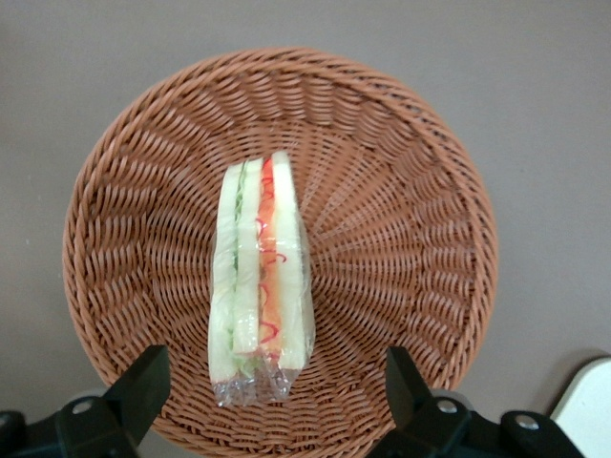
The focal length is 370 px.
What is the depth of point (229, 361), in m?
0.179
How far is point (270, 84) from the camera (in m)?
0.243
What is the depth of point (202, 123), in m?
0.262
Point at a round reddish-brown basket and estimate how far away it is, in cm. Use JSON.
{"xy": [395, 205], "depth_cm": 28.3}
